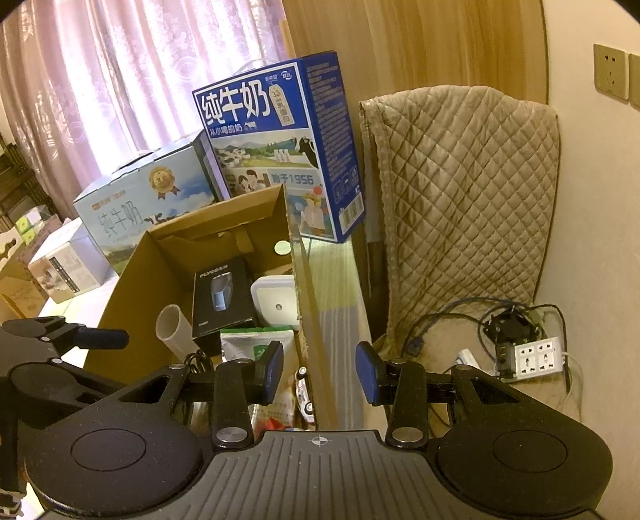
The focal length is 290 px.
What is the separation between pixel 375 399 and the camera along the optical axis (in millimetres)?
94

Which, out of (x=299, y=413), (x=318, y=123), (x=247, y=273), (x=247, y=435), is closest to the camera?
(x=247, y=435)

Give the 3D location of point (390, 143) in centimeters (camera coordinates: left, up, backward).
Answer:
(-11.5, 21.5, -43.9)

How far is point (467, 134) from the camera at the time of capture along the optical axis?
1.410 ft

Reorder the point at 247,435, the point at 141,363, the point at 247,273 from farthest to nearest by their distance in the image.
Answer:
the point at 247,273 > the point at 141,363 > the point at 247,435

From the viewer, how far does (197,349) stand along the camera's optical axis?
13.00 inches

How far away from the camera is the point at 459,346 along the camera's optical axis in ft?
2.10

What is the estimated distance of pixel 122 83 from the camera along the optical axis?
96.0 cm

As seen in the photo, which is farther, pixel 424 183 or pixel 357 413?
pixel 424 183

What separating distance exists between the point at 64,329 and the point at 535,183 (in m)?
0.74

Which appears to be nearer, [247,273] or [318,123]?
[318,123]

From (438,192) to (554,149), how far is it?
0.29 meters

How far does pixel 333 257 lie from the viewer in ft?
1.46

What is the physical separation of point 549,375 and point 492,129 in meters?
0.53

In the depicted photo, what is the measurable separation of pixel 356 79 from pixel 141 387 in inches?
20.33

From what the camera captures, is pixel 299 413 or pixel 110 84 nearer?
pixel 299 413

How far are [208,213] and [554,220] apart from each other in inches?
27.52

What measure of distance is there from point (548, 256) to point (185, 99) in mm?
1501

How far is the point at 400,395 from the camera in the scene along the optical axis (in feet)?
0.24

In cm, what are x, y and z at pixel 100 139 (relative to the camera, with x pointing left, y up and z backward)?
(116.0, 73.1, -114.6)

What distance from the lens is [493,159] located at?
457 millimetres

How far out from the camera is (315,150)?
0.36 m

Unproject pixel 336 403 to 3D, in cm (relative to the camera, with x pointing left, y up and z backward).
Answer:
(-1.7, -12.5, -27.8)
